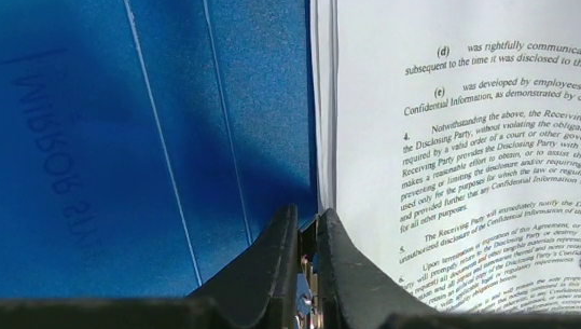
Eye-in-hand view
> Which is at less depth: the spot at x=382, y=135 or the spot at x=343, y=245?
spot at x=343, y=245
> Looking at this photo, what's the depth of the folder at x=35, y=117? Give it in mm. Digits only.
117
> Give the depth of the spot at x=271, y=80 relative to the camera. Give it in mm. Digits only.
138
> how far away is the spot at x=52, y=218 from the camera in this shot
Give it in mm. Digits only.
130
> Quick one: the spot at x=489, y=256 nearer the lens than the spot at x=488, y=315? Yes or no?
no
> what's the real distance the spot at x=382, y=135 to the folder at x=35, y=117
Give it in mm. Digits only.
103
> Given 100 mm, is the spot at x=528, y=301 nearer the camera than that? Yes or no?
no
